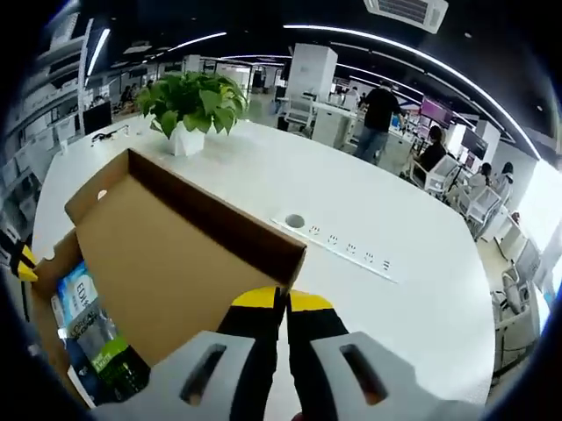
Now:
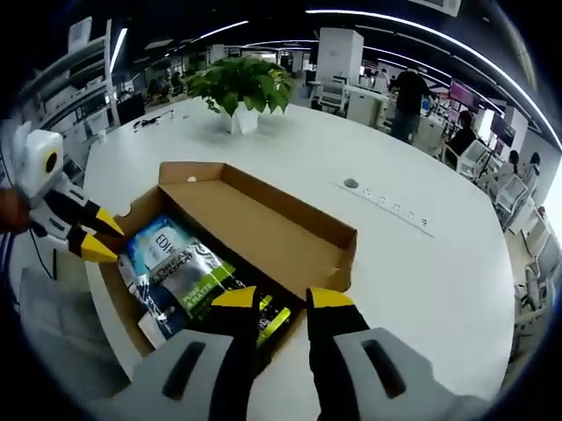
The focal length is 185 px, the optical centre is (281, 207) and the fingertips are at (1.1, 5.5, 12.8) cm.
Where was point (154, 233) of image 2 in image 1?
[77, 280]
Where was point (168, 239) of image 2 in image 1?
[85, 290]
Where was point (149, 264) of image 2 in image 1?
[72, 314]
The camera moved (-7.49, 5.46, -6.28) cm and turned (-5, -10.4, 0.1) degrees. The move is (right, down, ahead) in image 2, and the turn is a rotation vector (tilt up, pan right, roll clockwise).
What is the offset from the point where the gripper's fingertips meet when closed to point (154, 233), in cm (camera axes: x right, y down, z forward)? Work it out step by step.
Match in image 1: (77, 280)
Lens distortion: too large to triangulate
Depth ~ 25.4 cm
Right of the camera ~ -21.1 cm
Down from the camera ~ 4.4 cm
Offset = (right, down, depth) - fingertips = (-21.1, 4.4, 25.4) - (1.1, 5.5, 12.8) = (-22.2, -1.1, 12.6) cm
Between the fingers? no
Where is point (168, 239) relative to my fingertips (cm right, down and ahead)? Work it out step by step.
Match in image 1: (85, 290)
Lens distortion: too large to triangulate
Depth ~ 24.1 cm
Right of the camera ~ -17.3 cm
Down from the camera ~ 5.0 cm
Offset = (right, down, depth) - fingertips = (-17.3, 5.0, 24.1) - (1.1, 5.5, 12.8) = (-18.4, -0.5, 11.3) cm
Between the fingers? no
